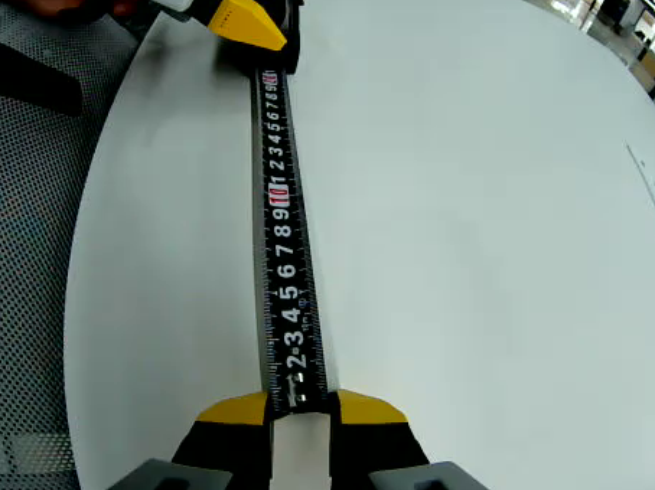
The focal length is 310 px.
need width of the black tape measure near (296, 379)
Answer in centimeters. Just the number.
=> 2.3
